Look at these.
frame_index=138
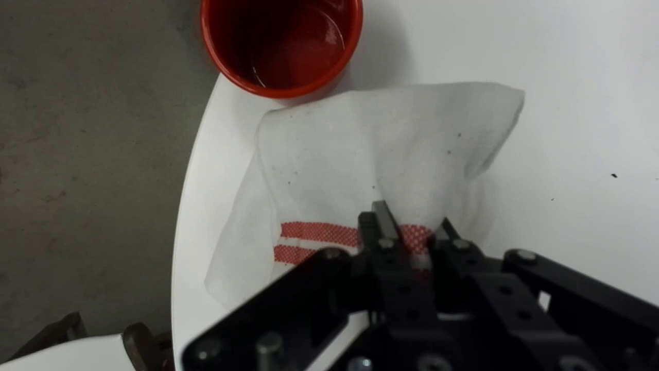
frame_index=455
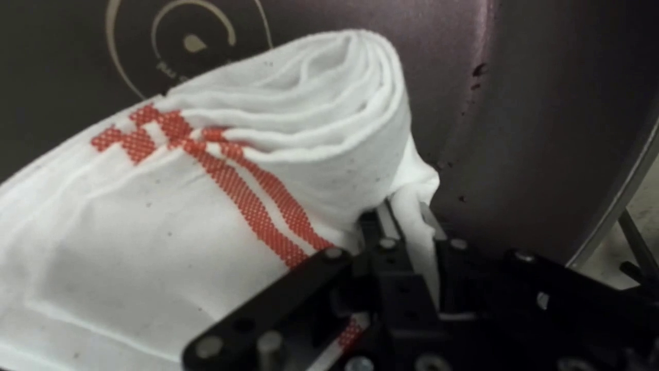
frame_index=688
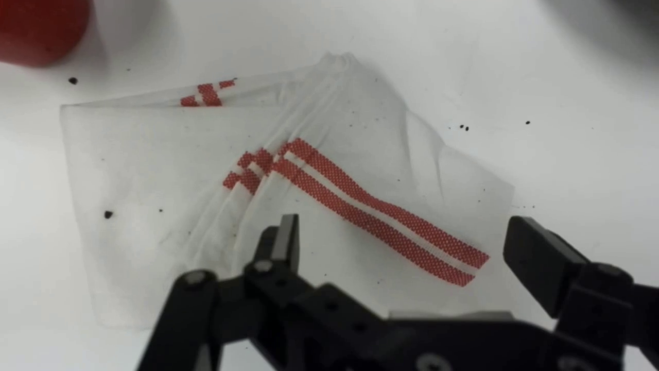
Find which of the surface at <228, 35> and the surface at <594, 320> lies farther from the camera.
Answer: It would be the surface at <228, 35>.
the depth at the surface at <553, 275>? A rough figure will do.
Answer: 13 centimeters or so.
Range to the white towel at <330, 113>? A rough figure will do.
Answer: Estimated at 26 centimeters.
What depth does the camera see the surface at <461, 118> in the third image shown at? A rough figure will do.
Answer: Somewhere near 26 centimeters.
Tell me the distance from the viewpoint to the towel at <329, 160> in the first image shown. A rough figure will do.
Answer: Estimated at 18 centimeters.
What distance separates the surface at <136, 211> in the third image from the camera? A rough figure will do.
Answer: 26 centimeters, roughly.
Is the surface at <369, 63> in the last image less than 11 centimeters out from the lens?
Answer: no
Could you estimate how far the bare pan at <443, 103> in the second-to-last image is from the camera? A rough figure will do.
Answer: The depth is 16 centimeters.
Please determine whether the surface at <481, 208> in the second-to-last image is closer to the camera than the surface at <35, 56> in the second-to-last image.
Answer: no
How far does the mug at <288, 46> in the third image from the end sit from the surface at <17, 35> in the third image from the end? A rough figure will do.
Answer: I get 114 centimeters.
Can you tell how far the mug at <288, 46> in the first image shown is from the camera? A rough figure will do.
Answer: Roughly 29 centimeters.
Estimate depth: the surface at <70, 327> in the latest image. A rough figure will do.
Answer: Somewhere near 27 centimeters.
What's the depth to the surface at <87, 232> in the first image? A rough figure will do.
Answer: Somewhere near 105 centimeters.
